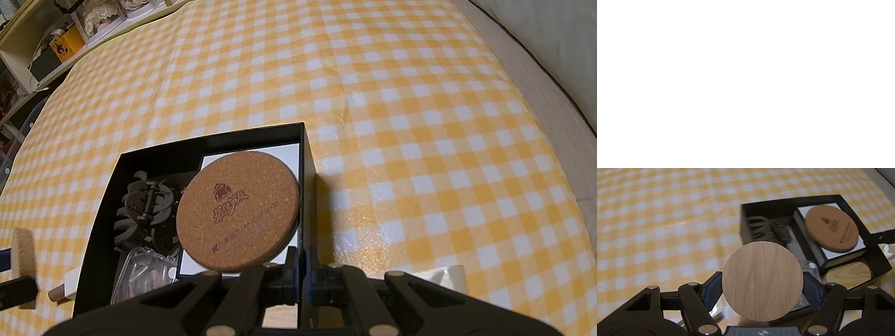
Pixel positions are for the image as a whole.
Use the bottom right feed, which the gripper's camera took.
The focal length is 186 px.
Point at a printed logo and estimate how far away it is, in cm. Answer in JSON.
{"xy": [833, 224], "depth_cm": 28.6}
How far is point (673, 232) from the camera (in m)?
0.295
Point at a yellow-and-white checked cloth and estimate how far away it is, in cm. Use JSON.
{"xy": [668, 189], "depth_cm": 34.7}
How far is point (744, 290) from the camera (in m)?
0.127
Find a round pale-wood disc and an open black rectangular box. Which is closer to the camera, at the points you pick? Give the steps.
Round pale-wood disc: at (763, 281), depth: about 12.9 cm
Open black rectangular box: at (876, 250), depth: about 26.1 cm
Depths: 12.9 < 26.1
Closer: round pale-wood disc
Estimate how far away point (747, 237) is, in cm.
26.9
